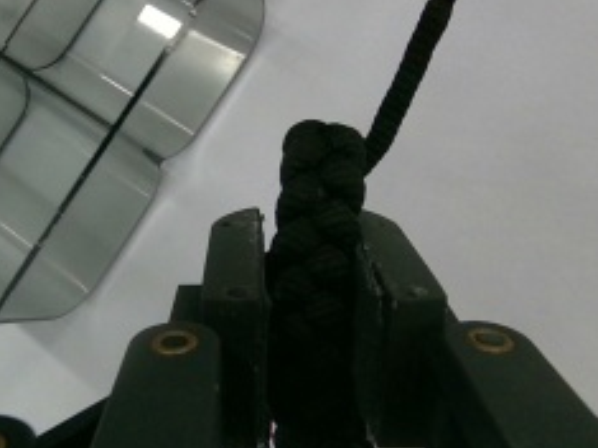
The box located at (3, 98) lies at roughly 19.5 centimetres from the camera.
Looking at pixel (235, 436) and pixel (87, 248), what sits nearer the lens is pixel (235, 436).
The straight-line distance between pixel (258, 268) and the box located at (3, 98) is 16.0 centimetres.
Pixel (584, 126) is at a depth of 16.8 centimetres.
The distance from the camera to pixel (258, 268) comes out to 8.2 centimetres.
The distance between the lens and pixel (342, 95) is 18.0 centimetres.
